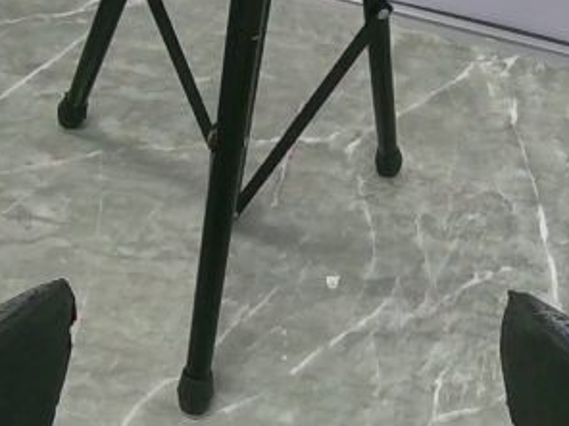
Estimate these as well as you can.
Would you say the spot at (358, 223) is behind the spot at (348, 384), depth-wise, from the camera's view? True or false?
true

Would you say the spot at (64, 68) is behind the spot at (243, 423), depth-wise, from the camera's view? True or false?
true

Would you say the spot at (50, 407) is behind the spot at (310, 31), depth-wise, from the camera's view? True or false?
false

Next, the distance between the spot at (160, 202) and the spot at (64, 68).
roughly 140 mm

What's the camera's distance to the spot at (160, 202)?
Depth: 485 mm.

